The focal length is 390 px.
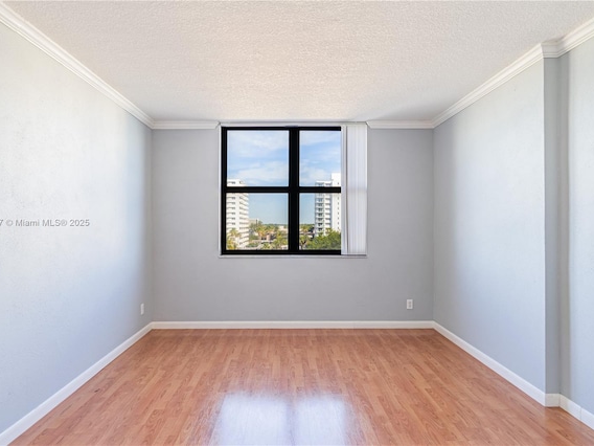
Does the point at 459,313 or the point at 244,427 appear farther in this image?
the point at 459,313

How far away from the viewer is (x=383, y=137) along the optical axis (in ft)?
16.0

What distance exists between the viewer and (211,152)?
15.8 feet

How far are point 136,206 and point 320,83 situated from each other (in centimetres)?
242

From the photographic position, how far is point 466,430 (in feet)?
7.99

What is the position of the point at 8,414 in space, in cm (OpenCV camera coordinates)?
(-170, 112, 225)

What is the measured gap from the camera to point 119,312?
12.6ft

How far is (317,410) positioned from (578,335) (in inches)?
71.5

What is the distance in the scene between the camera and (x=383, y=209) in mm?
4873

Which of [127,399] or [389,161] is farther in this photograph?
[389,161]

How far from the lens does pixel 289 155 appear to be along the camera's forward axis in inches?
195

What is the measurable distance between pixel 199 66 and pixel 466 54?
206 cm

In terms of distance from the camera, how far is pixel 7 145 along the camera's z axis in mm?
2262

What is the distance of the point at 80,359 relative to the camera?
3.06 metres

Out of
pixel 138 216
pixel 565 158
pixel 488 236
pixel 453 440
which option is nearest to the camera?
pixel 453 440

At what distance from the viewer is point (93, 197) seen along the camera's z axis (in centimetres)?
333

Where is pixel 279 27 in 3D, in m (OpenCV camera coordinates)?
(-0.11, -1.25, 2.47)

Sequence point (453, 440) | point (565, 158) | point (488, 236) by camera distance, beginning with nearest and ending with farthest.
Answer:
point (453, 440), point (565, 158), point (488, 236)

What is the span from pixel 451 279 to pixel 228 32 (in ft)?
11.3

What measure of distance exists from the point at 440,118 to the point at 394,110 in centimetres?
65

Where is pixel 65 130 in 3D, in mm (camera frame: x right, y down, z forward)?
(-1745, -697, 2883)

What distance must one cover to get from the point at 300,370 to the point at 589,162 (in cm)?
267

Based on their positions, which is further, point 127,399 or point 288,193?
point 288,193
